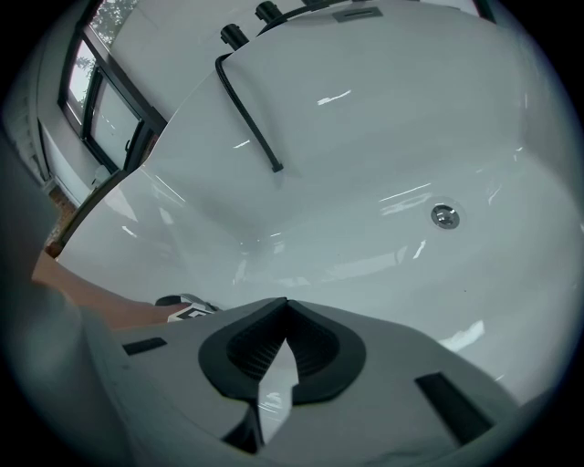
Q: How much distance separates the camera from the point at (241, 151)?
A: about 28 cm
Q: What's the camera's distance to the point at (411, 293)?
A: about 17 cm
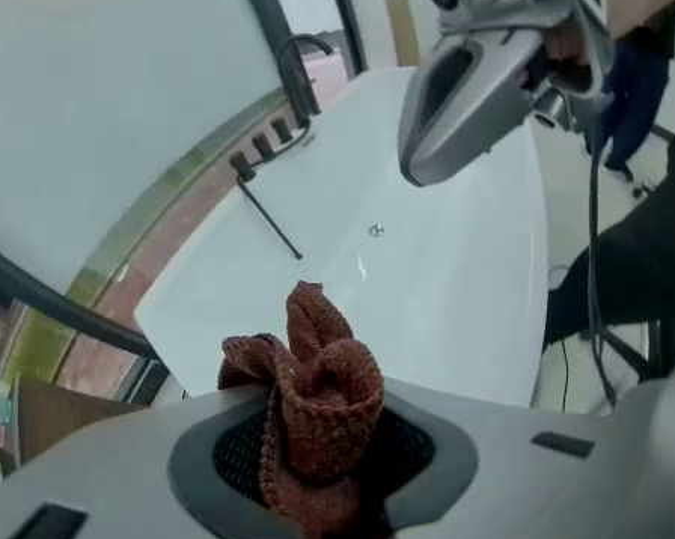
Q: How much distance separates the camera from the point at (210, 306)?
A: about 53 cm
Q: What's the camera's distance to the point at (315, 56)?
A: about 135 cm
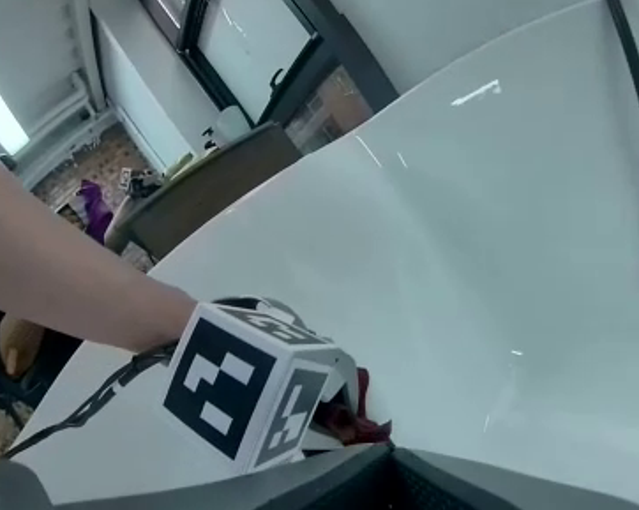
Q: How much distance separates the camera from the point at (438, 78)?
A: about 30 cm
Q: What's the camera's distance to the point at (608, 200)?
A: about 18 cm
